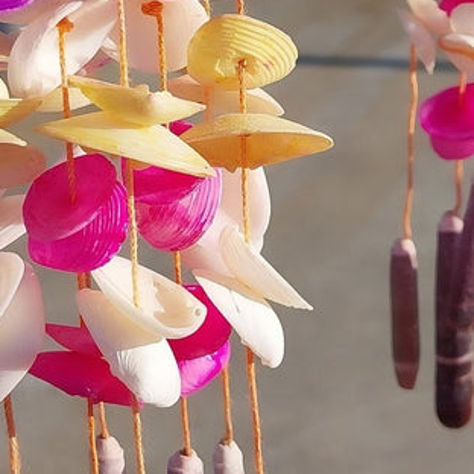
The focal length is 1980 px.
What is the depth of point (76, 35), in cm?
50.8
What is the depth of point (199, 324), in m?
0.526
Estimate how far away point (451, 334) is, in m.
0.695
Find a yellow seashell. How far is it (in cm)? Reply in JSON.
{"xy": [129, 142], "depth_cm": 47.9}
